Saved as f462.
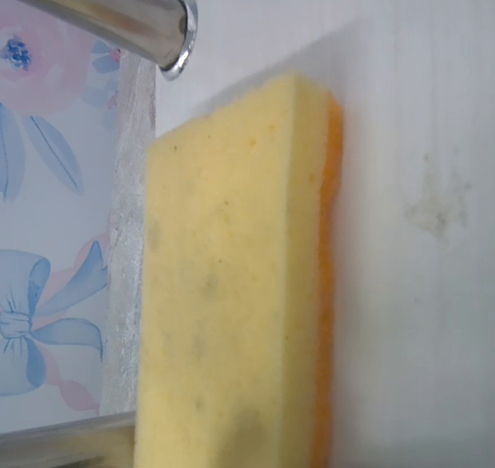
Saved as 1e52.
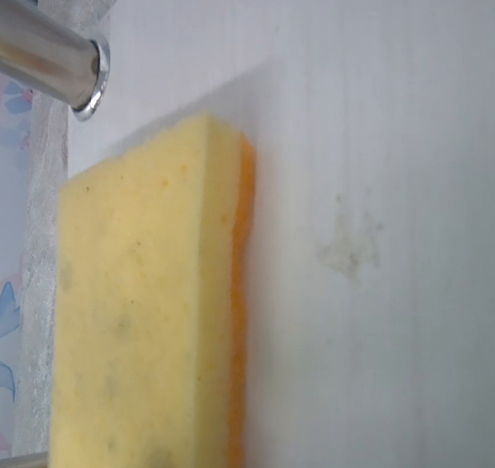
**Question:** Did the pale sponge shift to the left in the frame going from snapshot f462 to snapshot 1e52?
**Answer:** Yes

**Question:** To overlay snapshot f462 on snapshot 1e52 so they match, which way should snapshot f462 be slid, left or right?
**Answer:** Left

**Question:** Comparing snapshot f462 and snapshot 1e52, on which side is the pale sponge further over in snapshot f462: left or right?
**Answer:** Right

